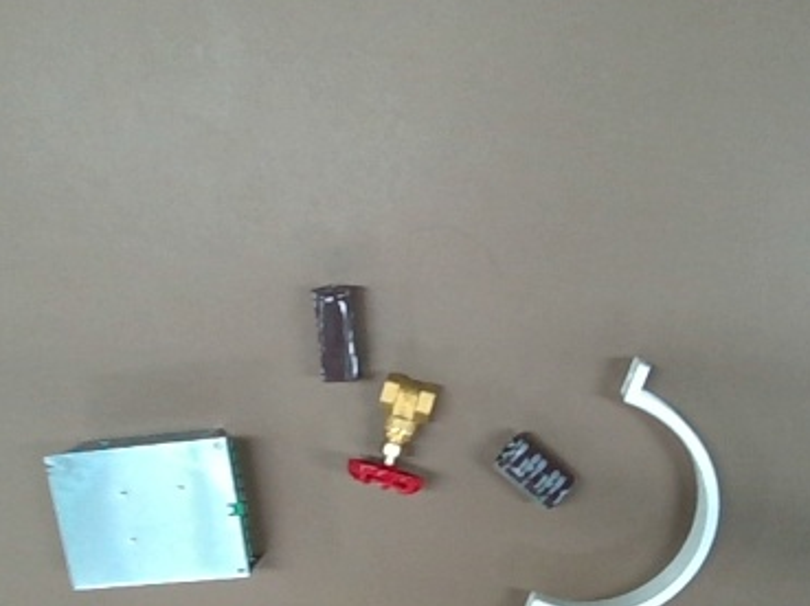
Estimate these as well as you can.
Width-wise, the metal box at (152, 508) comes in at one hundred thirty-six millimetres.
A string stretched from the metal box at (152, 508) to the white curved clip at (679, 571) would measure three hundred fifty-six millimetres.
